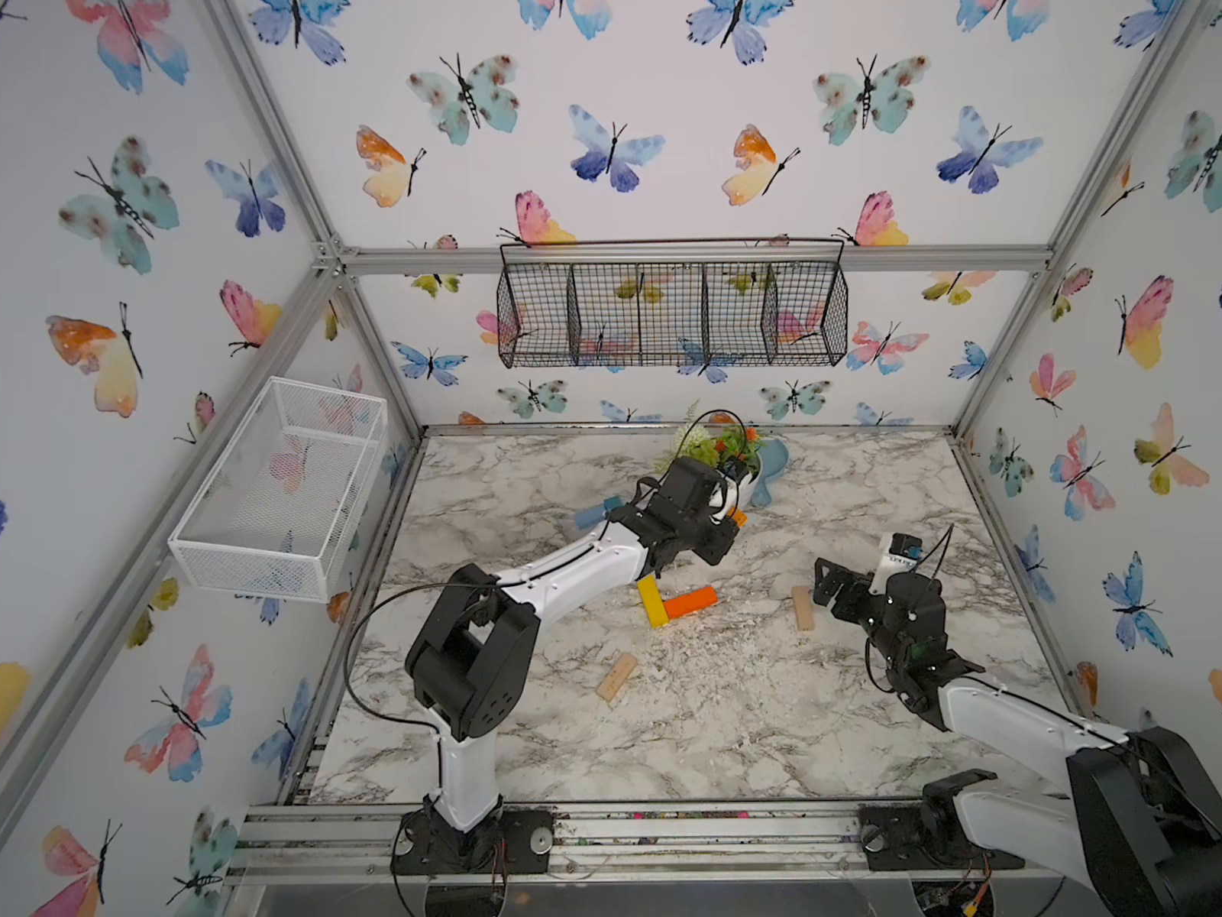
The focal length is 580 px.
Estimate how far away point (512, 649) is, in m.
0.48
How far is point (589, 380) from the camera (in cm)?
119.8
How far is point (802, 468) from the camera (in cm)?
117.8
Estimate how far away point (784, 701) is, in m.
0.88
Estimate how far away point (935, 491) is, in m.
1.14
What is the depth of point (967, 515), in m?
1.10
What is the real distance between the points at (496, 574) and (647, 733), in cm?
44.9
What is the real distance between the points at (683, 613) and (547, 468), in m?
0.42
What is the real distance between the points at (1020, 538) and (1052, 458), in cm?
17.8
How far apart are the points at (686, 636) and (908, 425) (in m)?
0.72
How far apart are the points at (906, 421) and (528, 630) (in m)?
1.06
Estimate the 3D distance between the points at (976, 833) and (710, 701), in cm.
37.0
